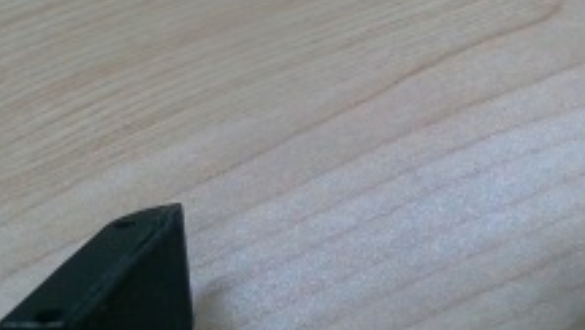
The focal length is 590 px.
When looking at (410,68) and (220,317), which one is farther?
(410,68)

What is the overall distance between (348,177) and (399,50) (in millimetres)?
36

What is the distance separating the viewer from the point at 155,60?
0.139m

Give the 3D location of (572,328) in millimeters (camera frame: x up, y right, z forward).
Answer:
(-29, 49, 97)

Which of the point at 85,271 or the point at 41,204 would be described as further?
the point at 41,204

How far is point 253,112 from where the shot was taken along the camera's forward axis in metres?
0.129

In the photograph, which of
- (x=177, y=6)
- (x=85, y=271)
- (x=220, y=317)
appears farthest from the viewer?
(x=177, y=6)

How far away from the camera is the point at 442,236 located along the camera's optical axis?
4.30 inches

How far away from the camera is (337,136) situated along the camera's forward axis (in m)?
0.124

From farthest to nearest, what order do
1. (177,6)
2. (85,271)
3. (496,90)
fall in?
(177,6) > (496,90) > (85,271)

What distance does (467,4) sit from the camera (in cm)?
14.1

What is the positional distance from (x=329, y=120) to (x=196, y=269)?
42mm

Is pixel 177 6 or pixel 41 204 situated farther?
pixel 177 6

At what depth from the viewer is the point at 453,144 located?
12.0 centimetres

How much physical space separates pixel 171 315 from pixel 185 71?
68 millimetres

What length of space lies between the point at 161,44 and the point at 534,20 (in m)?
0.088

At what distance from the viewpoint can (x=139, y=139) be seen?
0.418 ft

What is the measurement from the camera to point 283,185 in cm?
11.8

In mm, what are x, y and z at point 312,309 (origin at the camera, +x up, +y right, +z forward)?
(-26, 4, 104)

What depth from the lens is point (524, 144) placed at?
119 mm

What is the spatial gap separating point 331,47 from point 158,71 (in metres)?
0.039

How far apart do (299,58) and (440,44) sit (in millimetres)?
32

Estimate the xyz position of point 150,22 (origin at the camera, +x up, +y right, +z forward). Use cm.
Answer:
(3.3, -3.3, 14.6)
